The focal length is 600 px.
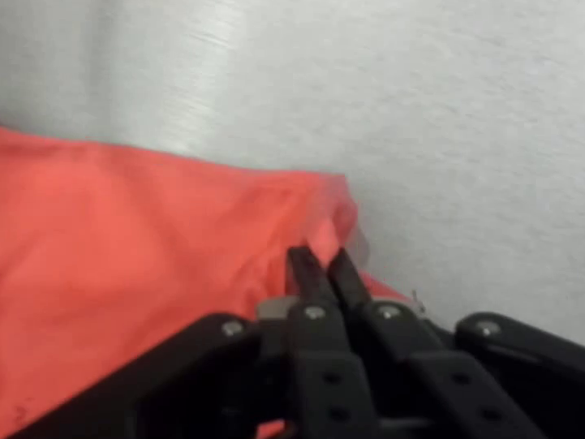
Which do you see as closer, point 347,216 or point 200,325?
point 200,325

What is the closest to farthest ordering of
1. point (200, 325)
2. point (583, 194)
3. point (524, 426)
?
point (524, 426) → point (200, 325) → point (583, 194)

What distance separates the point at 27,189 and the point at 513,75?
18.2 centimetres

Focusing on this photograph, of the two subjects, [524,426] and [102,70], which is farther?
[102,70]

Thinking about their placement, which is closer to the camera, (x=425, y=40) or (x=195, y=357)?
(x=195, y=357)

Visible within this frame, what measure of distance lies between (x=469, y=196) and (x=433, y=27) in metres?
0.058

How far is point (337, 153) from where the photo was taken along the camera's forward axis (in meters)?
0.217

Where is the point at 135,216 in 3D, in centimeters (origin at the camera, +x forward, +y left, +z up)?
(22.2, 6.0, 0.1)

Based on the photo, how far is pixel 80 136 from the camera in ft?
0.770

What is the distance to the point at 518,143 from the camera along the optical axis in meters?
0.206

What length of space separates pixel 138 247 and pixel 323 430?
15.1 cm

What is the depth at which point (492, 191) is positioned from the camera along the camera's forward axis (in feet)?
0.684

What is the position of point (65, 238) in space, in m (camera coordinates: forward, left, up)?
(0.227, 0.090, -0.008)

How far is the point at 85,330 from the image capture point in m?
0.223

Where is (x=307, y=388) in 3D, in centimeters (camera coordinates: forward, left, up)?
(9.7, -0.2, -2.7)

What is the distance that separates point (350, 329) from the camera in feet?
0.433

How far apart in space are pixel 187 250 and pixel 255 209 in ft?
0.101

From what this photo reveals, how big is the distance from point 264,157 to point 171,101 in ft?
0.140

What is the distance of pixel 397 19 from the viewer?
209 millimetres

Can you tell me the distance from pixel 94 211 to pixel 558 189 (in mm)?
162

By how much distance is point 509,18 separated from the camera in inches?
7.98

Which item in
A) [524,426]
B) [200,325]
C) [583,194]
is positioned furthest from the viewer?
[583,194]

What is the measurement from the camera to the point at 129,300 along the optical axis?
0.730 feet
